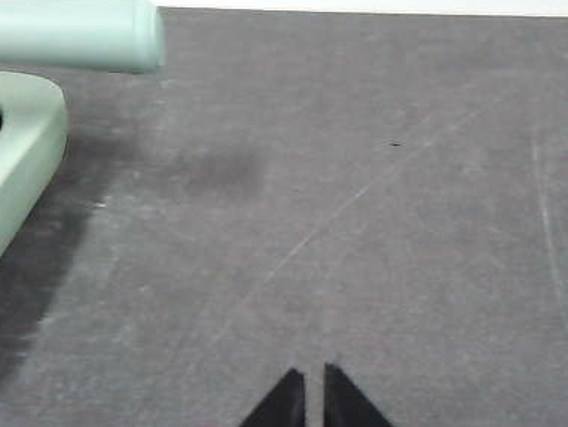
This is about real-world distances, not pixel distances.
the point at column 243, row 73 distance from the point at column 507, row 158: 22.8 cm.
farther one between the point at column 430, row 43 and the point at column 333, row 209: The point at column 430, row 43.
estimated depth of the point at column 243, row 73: 55.3 cm.
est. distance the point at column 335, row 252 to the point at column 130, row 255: 10.5 cm.
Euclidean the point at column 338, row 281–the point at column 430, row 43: 36.7 cm.
